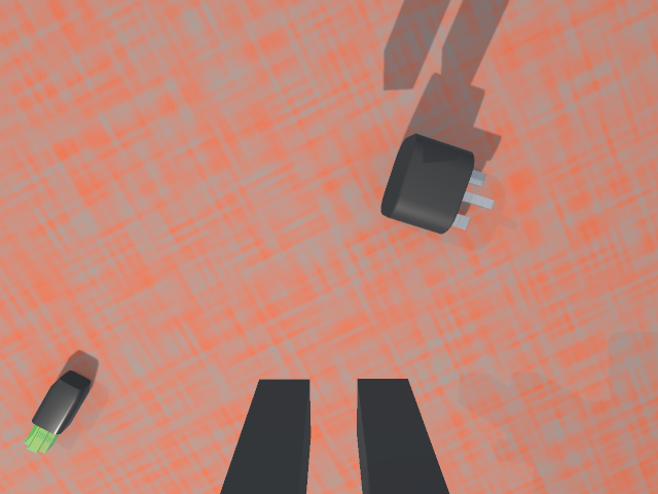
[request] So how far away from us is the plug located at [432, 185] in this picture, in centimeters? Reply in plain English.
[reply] The plug located at [432, 185] sits about 16.7 centimeters away.
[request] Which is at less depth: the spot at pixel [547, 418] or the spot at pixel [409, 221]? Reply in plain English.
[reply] It's the spot at pixel [409, 221].
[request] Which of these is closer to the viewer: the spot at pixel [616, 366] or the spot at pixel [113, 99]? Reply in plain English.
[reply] The spot at pixel [113, 99] is closest.
